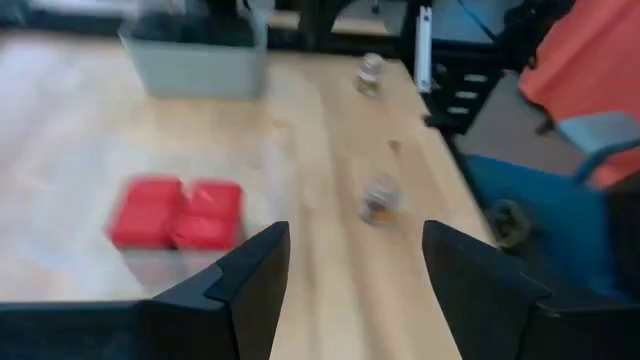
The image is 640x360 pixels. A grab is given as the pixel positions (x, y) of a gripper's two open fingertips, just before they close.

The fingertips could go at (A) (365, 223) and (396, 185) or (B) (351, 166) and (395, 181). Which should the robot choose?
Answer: A

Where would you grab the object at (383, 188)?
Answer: [[356, 193], [402, 213]]

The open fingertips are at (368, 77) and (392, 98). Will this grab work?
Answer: No

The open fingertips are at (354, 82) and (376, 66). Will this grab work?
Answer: Yes

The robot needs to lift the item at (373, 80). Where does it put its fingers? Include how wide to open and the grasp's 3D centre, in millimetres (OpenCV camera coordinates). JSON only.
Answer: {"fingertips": [[353, 72], [386, 80]], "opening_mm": 59, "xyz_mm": [80, -183, 555]}

